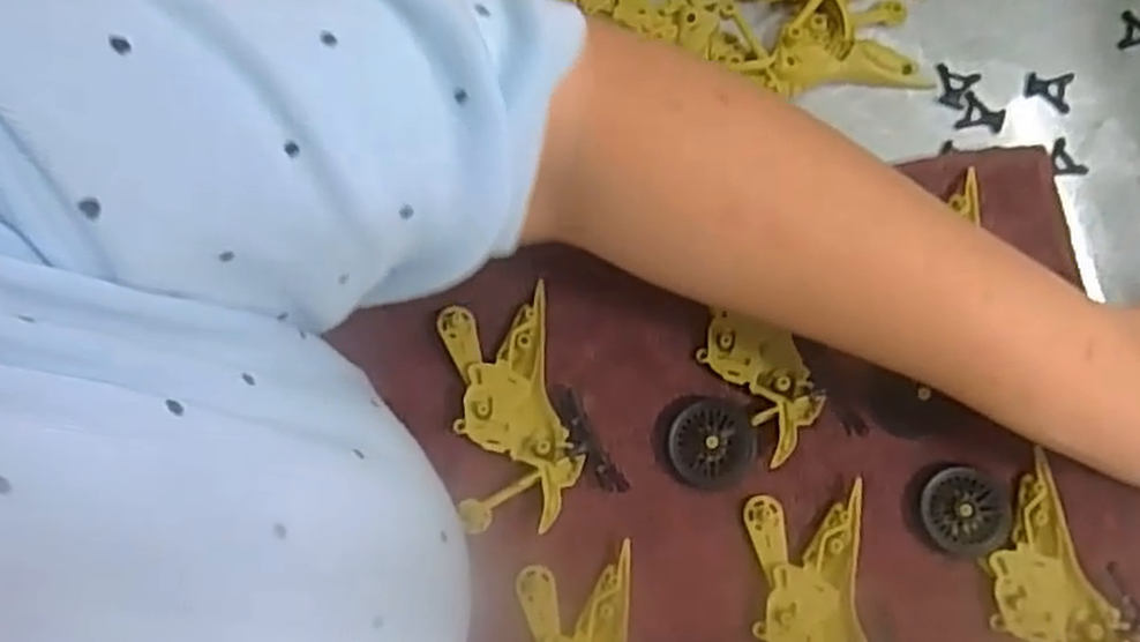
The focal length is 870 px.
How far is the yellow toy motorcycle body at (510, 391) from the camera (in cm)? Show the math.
Opposite edges: (518, 310), (545, 532)
Actual span ≈ 9.8 cm
Span in pixels = √((545 - 518)² + (532 - 310)²) = 224 px
Depth = focal length × actual span / span in pixels = 870 × 9.8 / 224 = 38.1 cm
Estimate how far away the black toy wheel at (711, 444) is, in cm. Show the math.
Opposite edges: (713, 397), (713, 491)
Actual span ≈ 4.1 cm
Span in pixels = 491 - 397 = 94 px
Depth = focal length × actual span / span in pixels = 870 × 4.1 / 94 = 37.9 cm
